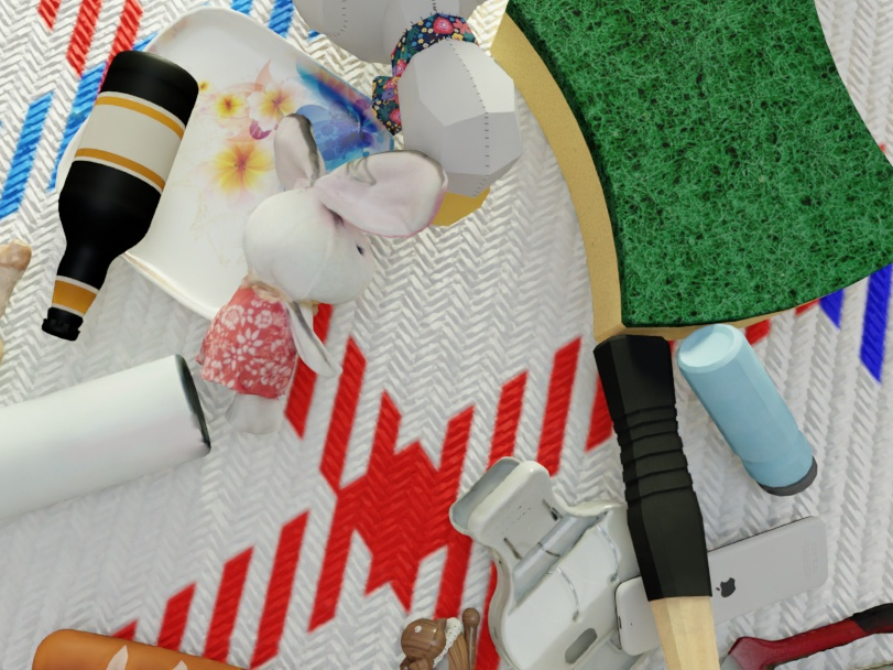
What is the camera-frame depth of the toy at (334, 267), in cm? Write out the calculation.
Edges: (360, 158), (265, 433)
Real size parallel to the image plane ≈ 17.3 cm
Size in the image = √((360 - 265)² + (433 - 158)²) = 291 px
Focal length ≈ 1010 px
Depth = focal length × real size / size in the image = 1010 × 17.3 / 291 = 60.0 cm
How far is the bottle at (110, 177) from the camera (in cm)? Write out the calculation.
Edges: (157, 56), (55, 336)
Real size parallel to the image plane ≈ 18.6 cm
Size in the image = √((157 - 55)² + (336 - 56)²) = 298 px
Depth = focal length × real size / size in the image = 1010 × 18.6 / 298 = 63.0 cm
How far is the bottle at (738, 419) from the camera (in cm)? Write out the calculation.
Edges: (697, 329), (797, 493)
Real size parallel to the image plane ≈ 11.4 cm
Size in the image = √((797 - 697)² + (493 - 329)²) = 192 px
Depth = focal length × real size / size in the image = 1010 × 11.4 / 192 = 60.0 cm
